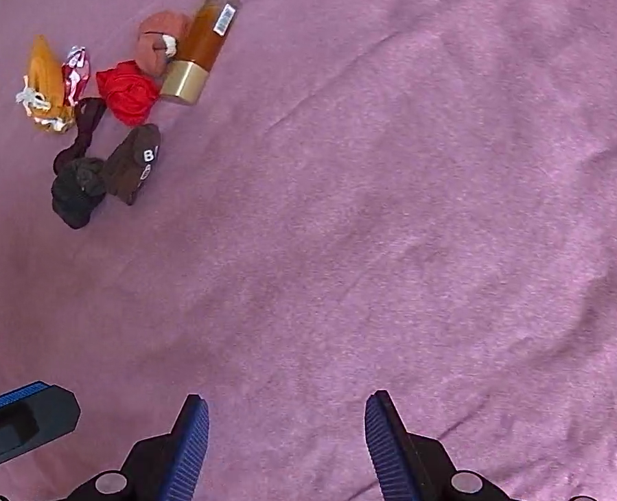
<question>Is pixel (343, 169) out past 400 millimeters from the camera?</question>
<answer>no</answer>
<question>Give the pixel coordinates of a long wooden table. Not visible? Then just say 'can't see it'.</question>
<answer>can't see it</answer>
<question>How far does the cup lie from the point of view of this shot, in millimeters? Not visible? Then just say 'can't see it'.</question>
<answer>can't see it</answer>
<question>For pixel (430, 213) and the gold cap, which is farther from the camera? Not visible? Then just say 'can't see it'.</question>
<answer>the gold cap</answer>
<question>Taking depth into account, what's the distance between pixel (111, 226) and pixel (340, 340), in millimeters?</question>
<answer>260 millimeters</answer>
